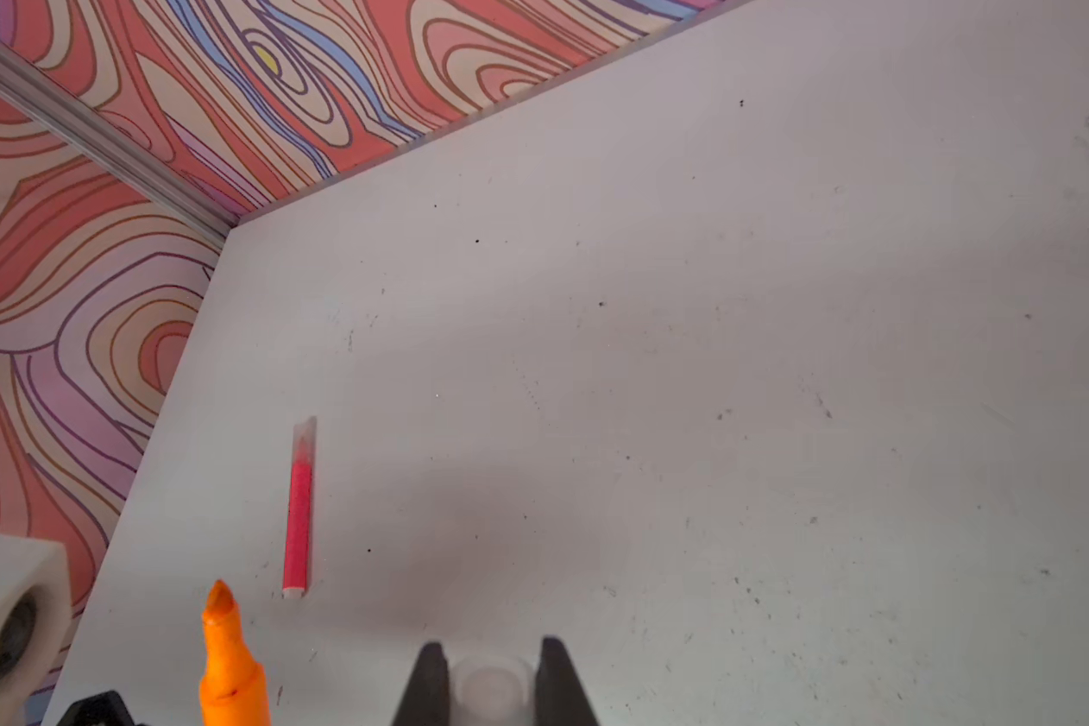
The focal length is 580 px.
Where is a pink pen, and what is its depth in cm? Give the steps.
Position in the image: (299, 517)
Edge pixels: (295, 596), (307, 420)
Size in pixels = √((307 − 295)² + (596 − 420)²) = 176 px
True size ≈ 13.5 cm
Distance from the camera = focal length × true size ÷ size in pixels = 580 × 13.5 ÷ 176 = 44.5 cm
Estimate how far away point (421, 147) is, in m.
0.599
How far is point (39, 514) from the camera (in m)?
0.622
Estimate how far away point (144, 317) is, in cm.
73.5
